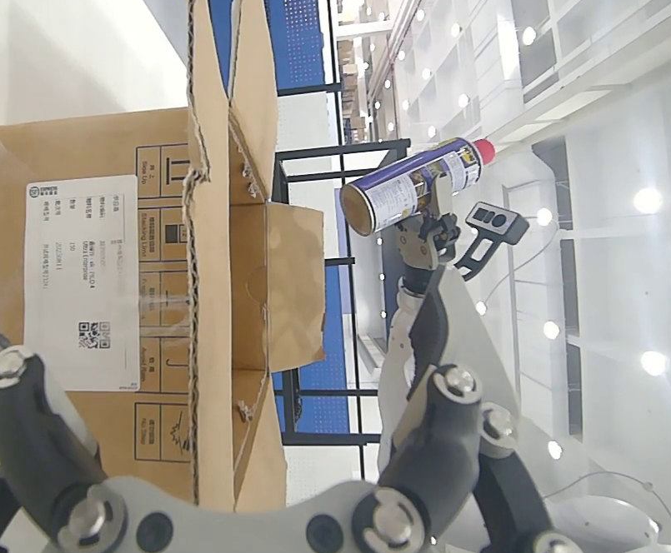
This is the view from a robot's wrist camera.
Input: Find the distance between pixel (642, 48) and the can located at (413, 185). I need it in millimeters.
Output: 4622
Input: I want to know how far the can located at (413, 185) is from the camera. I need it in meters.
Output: 0.465
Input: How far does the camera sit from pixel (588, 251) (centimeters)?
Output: 492.3
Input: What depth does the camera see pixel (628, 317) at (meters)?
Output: 4.674
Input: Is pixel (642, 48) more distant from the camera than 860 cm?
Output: No.
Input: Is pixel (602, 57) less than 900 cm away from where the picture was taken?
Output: Yes.
